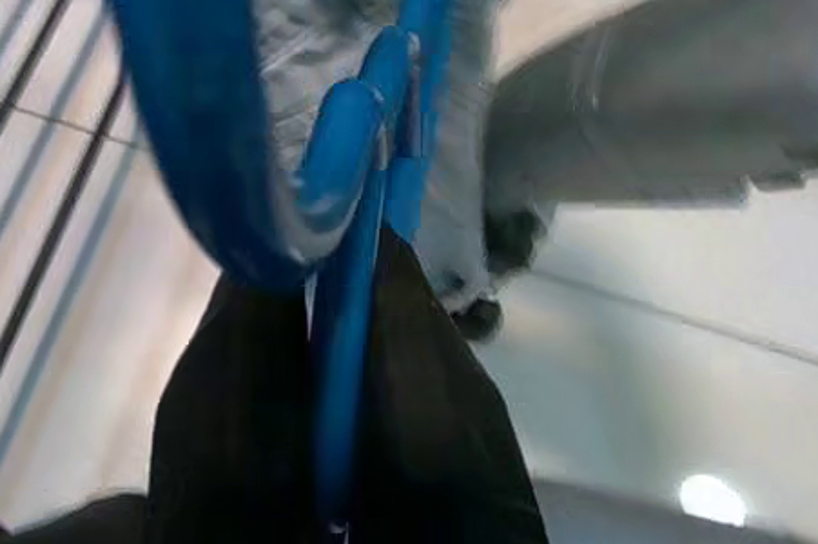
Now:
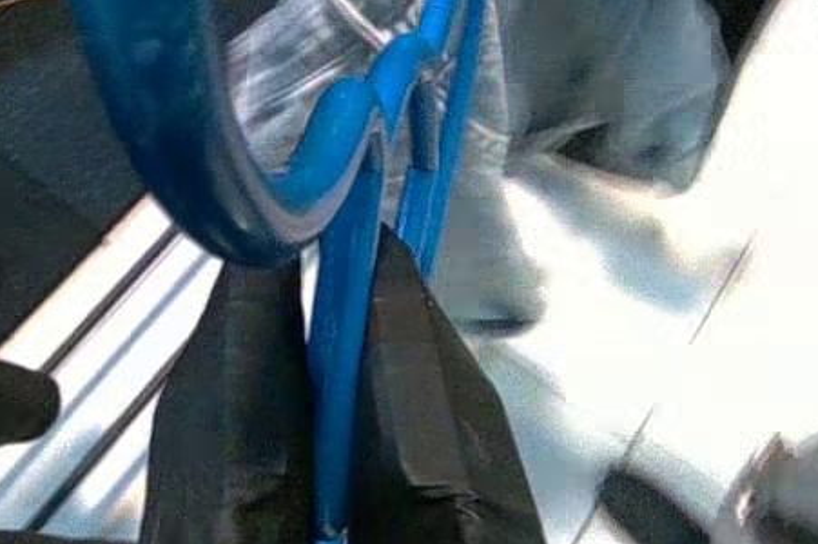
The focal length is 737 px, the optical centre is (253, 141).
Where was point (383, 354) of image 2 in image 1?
on the gripper
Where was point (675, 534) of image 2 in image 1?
hidden
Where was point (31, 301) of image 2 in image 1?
out of view
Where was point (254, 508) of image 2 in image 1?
on the gripper
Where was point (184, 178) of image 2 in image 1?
on the gripper
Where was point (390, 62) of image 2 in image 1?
on the gripper
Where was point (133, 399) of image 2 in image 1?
out of view
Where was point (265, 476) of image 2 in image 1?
on the gripper
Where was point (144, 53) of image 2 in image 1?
moved
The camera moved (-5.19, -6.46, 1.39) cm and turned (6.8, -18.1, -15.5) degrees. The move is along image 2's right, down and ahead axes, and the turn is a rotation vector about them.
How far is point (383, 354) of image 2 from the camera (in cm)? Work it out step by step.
Same point in image 1: it moves with the camera, so can't triangulate
Depth ~ 6.8 cm
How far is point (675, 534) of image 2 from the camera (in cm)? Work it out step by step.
Same point in image 1: hidden, so can't triangulate
Depth ~ 71.9 cm
